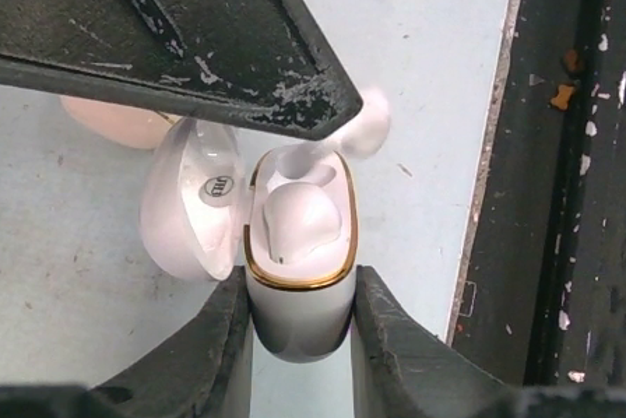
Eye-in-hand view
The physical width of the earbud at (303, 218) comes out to 1.4cm.
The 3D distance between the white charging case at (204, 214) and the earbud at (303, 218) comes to 1.8cm.
